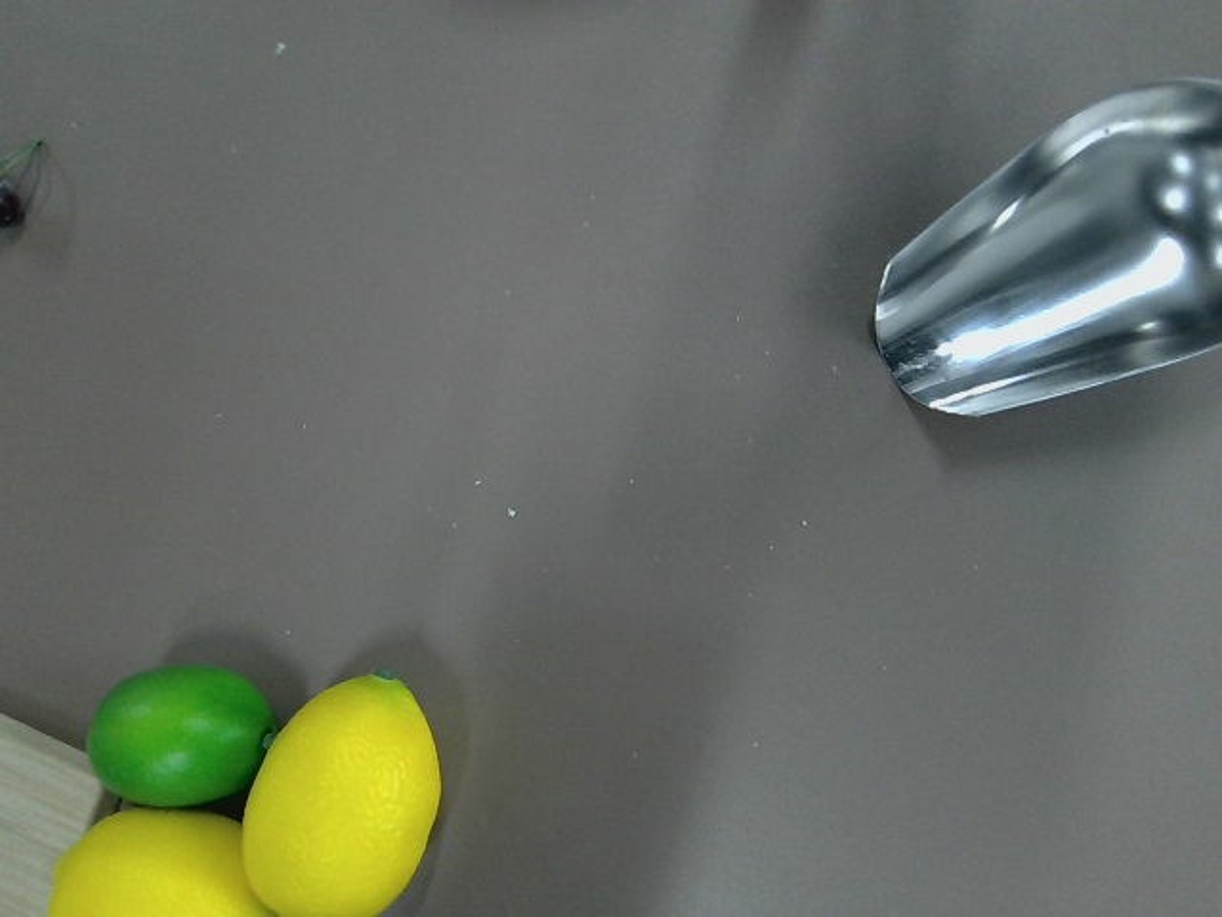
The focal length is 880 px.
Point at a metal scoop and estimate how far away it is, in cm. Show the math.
Pixel: (1049, 287)
Edge pixels: (1027, 146), (1099, 385)
Size in the image = sqrt((1099 - 1027)**2 + (385 - 146)**2) = 250 px
True size ~ 9.4 cm
Distance from the camera = focal length * true size / size in the image = 880 * 9.4 / 250 = 33.1 cm
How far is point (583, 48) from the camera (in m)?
0.389
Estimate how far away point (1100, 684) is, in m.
0.323
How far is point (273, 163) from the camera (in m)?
0.405
